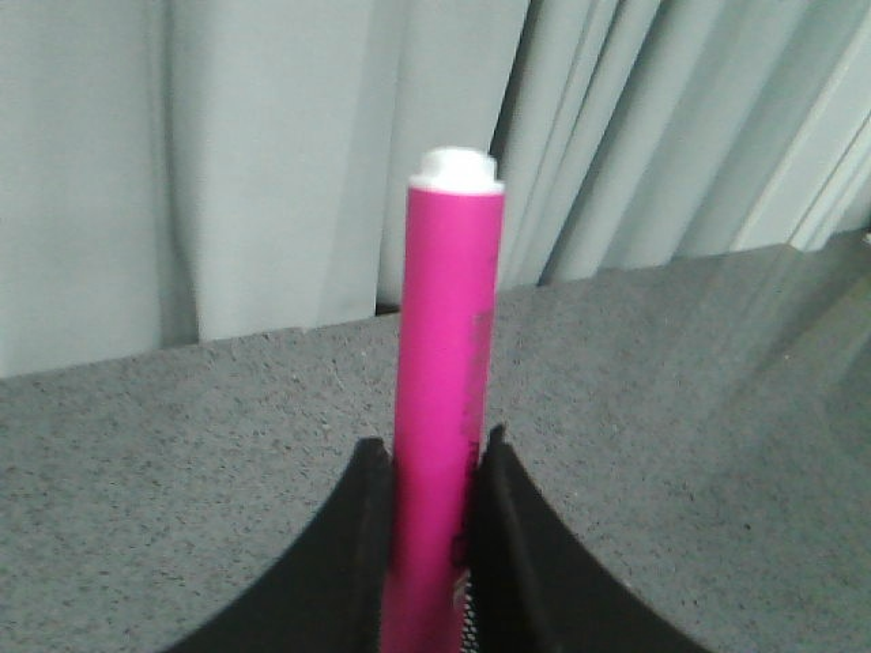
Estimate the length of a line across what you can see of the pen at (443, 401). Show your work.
Physical size ≈ 1.3 cm
Edges: (396, 398), (484, 404)
Size in the image = √((484 - 396)² + (404 - 398)²) = 88 px
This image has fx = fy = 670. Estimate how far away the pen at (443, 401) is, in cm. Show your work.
Depth = focal length × physical size / size in the image = 670 × 1.3 / 88 = 9.9 cm
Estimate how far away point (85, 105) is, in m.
0.298
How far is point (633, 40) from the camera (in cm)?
50.8
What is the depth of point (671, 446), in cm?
45.7
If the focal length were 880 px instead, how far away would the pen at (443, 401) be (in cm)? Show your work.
Depth = focal length × physical size / size in the image = 880 × 1.3 / 88 = 13.0 cm
